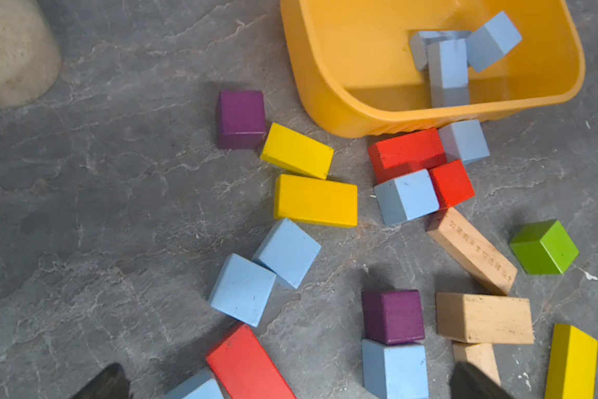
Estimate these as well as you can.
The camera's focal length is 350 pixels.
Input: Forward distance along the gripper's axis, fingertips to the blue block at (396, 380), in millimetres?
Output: 74 mm
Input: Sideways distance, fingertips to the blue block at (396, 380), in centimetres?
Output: 6.7 cm to the right
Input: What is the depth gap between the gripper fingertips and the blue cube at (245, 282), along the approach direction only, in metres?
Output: 0.090 m
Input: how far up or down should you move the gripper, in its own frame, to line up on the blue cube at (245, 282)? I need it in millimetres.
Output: 56 mm down
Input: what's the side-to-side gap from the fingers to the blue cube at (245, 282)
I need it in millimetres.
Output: 25 mm to the left
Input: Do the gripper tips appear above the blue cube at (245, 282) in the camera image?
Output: no
